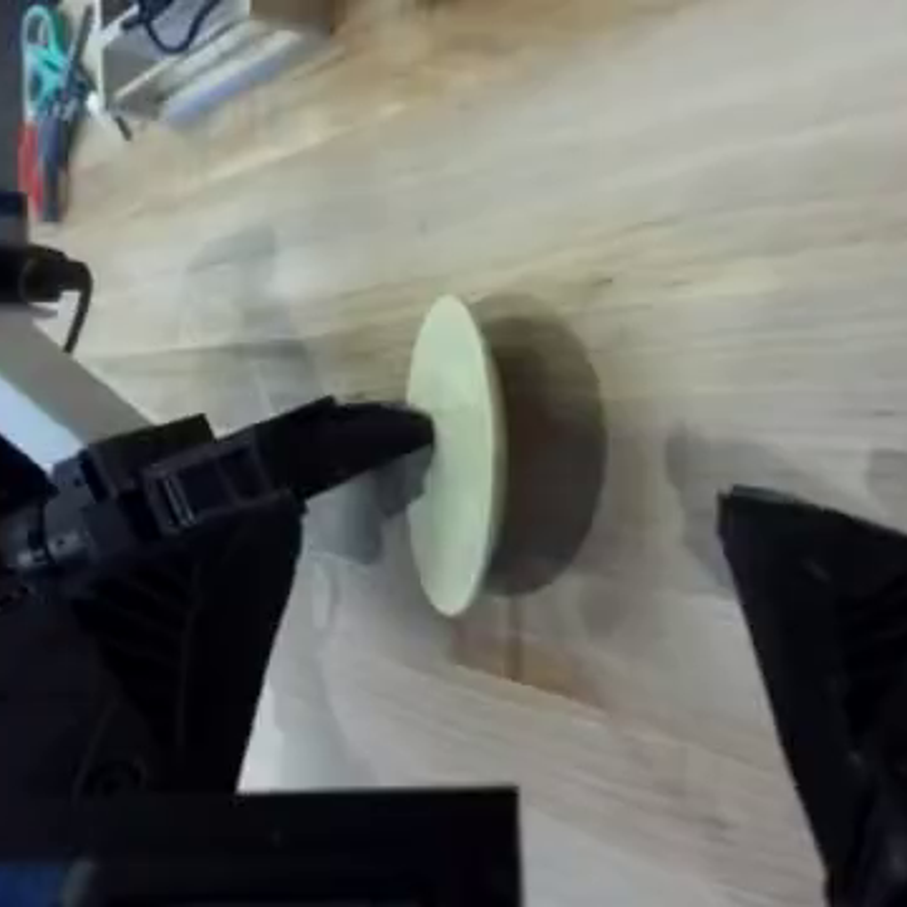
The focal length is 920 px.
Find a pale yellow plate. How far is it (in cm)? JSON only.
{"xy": [454, 515], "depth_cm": 33.2}
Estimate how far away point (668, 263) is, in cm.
29.1
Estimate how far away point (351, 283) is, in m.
0.422
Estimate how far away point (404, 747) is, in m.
0.401
